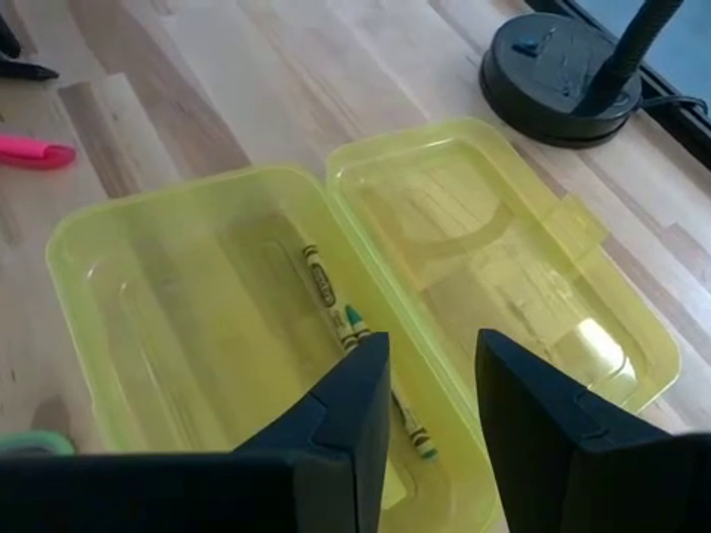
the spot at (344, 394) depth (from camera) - 73 millimeters
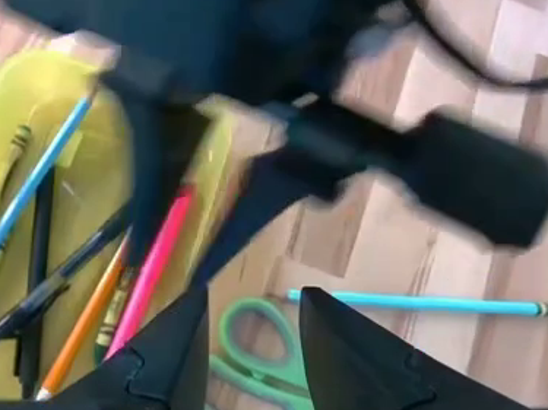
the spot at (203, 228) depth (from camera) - 293 millimeters
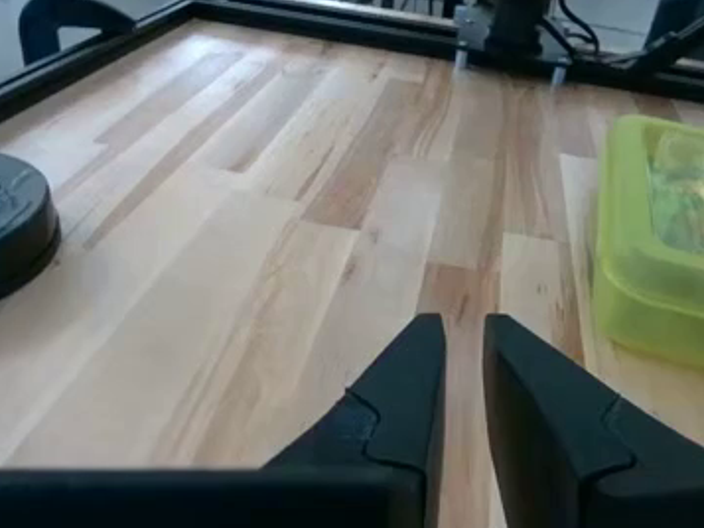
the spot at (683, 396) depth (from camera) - 296 millimeters
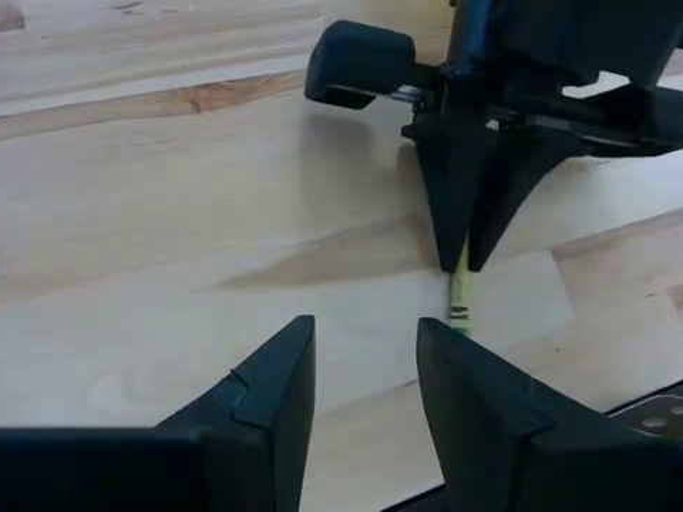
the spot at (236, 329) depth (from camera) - 218 millimeters
